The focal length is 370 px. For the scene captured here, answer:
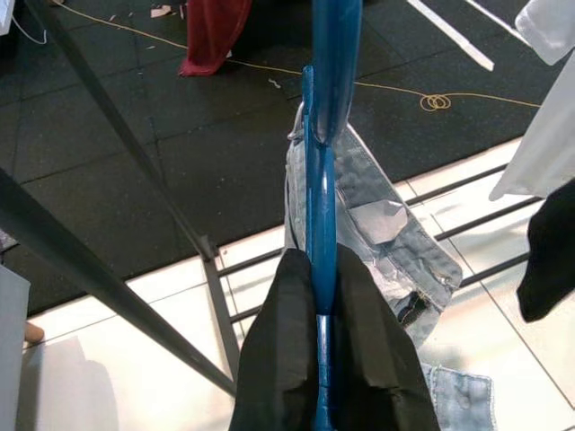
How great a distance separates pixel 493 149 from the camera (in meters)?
1.07

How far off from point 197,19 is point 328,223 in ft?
4.17

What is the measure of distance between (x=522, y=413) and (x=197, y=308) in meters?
0.70

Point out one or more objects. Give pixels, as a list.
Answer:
- blue hanger (321, 206)

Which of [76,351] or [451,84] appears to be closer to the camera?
[76,351]

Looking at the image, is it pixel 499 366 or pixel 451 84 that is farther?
pixel 451 84

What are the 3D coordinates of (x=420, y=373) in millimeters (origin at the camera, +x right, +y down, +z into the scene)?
(23, 28, 65)

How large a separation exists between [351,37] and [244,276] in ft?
2.82

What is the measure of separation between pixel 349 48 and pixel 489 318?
2.908 ft

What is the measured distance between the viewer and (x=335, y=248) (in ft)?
0.27

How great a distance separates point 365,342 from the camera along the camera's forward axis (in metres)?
0.07

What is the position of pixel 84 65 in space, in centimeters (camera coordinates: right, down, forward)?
(-26.8, -19.7, 47.8)

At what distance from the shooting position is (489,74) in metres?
1.23

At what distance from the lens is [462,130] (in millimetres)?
1100

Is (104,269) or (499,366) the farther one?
(499,366)

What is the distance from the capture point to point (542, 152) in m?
0.64

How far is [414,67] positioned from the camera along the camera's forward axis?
4.161 feet

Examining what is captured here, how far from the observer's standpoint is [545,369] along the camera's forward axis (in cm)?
73.8
